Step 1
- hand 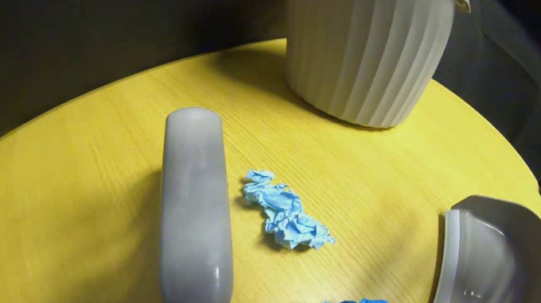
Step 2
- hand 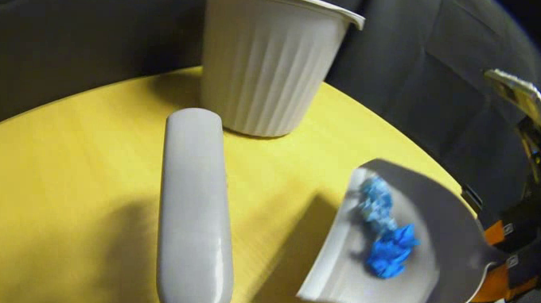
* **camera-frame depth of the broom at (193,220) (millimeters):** 109
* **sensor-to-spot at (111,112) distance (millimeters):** 361
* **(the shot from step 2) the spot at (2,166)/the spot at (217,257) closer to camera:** spot at (217,257)
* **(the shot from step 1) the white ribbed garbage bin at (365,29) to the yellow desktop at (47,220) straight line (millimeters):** 367
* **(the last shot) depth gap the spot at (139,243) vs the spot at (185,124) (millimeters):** 69
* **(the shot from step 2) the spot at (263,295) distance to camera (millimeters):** 216
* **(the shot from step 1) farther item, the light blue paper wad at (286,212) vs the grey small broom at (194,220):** light blue paper wad
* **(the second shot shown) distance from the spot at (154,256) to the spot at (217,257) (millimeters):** 156
